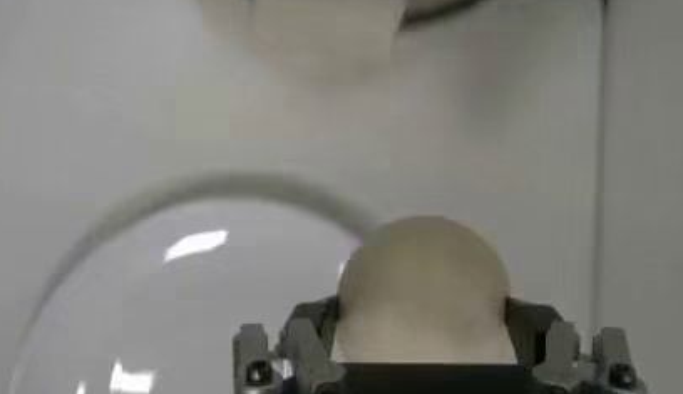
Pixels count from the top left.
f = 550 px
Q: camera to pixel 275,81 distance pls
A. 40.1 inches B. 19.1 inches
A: B. 19.1 inches
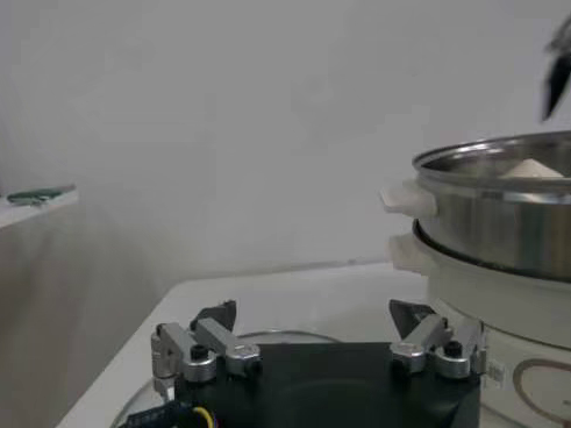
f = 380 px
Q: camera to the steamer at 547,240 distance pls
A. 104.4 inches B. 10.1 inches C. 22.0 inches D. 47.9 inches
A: B. 10.1 inches
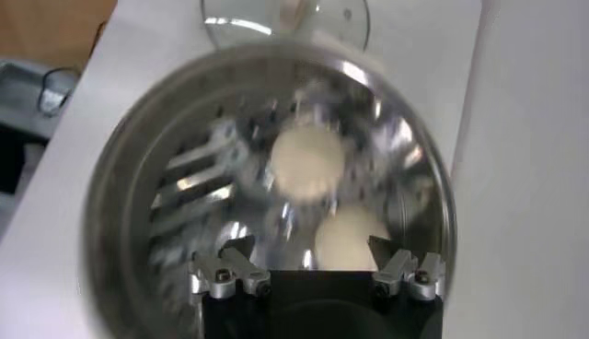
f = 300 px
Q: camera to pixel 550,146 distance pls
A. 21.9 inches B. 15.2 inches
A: A. 21.9 inches
